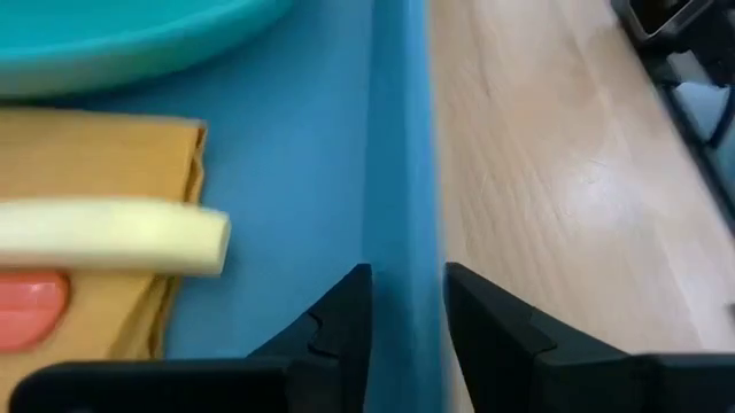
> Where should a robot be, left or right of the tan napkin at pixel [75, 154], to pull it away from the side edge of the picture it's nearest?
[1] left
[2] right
[2] right
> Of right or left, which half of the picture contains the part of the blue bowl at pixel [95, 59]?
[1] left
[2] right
[1] left
